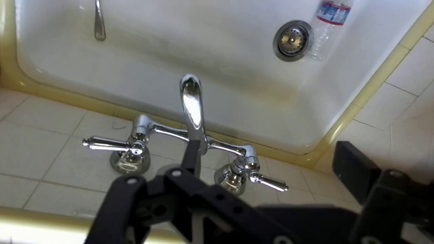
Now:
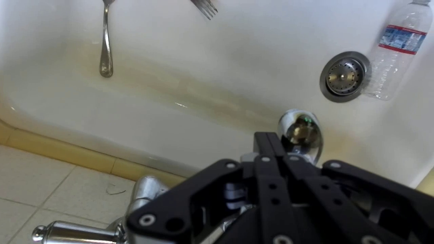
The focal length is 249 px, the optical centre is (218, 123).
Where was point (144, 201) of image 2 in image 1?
[141, 127]
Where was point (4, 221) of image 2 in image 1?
[52, 142]
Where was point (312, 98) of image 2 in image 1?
[267, 58]
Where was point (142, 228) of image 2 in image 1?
on the gripper
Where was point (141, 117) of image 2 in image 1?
[132, 73]
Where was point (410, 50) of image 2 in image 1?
[337, 22]
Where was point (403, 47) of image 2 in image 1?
[332, 20]
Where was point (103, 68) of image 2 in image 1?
[98, 34]
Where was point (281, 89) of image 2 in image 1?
[242, 51]
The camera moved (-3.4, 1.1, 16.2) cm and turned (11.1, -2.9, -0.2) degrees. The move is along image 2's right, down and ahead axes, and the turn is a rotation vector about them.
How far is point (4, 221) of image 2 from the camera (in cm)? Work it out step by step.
In image 1: (52, 142)
Lens distortion: small
Corrected for the turn = (52, 142) rotated by (-11.1, 2.9, 0.2) degrees = (64, 190)
Disparity in x = 64 − 4 = 60 px
Pixels from centre = 64 − 218 = -154 px
Depth = (focal length × move right − pixels from centre × move ahead) ÷ disparity = (249 × (-3.4) − (-154) × 16.2) ÷ 60 = (-846.6 − (-2494.8)) ÷ 60 = 1648.2 ÷ 60 = 27.5 cm
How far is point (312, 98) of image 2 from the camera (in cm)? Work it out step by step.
In image 1: (267, 58)
Lens distortion: small
Corrected for the turn = (267, 58) rotated by (-11.1, 2.9, 0.2) degrees = (279, 107)
Disparity in x = 279 − 312 = -33 px
Pixels from centre = 279 − 218 = 61 px
Depth = (focal length × move right − pixels from centre × move ahead) ÷ disparity = (249 × (-3.4) − 61 × 16.2) ÷ (-33) = (-846.6 − 988.2) ÷ (-33) = -1834.8 ÷ (-33) = 55.6 cm
